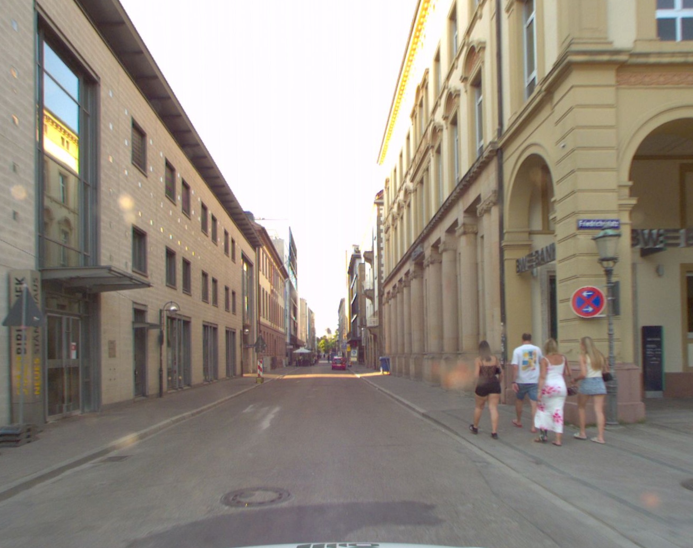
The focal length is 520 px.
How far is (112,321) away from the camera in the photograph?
15.3m

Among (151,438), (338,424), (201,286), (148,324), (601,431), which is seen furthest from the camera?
(201,286)

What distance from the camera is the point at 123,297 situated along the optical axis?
16.3 meters

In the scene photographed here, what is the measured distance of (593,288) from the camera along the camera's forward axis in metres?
9.97

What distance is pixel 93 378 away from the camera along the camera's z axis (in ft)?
46.7

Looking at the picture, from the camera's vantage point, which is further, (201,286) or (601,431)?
(201,286)

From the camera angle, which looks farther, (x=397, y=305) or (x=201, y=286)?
(x=397, y=305)

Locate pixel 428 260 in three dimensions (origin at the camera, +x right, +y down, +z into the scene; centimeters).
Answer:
(375, -55, 2441)

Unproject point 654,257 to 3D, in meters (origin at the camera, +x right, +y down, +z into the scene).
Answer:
(8.51, -0.38, 14.78)

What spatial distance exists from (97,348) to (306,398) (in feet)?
21.9

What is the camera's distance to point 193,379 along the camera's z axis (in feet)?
78.7

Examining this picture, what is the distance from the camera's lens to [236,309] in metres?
36.5

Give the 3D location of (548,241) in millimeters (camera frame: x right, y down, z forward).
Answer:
(4635, -678, 12272)

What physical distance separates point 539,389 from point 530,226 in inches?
291

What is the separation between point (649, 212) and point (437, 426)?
9.29 m

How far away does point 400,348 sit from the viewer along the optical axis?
34548 mm

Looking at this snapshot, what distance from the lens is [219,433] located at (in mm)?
9771

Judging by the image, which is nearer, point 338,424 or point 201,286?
point 338,424

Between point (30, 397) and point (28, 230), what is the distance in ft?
12.0

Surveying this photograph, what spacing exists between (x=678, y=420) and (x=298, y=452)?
704 cm

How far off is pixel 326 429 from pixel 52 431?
5.63 meters

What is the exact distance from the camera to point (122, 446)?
913 centimetres

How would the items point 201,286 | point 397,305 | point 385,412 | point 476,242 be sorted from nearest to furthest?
point 385,412, point 476,242, point 201,286, point 397,305
